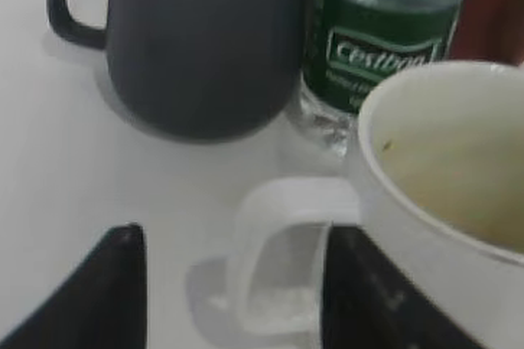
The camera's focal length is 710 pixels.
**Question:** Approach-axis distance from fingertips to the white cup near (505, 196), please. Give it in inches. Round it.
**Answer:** Around 4 in forward.

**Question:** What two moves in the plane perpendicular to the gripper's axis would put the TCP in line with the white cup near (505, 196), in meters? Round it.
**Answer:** It's 0.09 m to the right and 0.05 m down.

